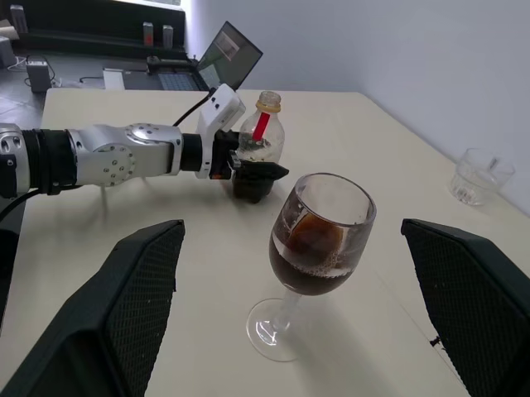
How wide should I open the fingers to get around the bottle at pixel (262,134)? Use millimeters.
53
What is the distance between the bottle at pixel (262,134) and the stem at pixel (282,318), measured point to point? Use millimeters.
224
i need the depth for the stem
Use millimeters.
339
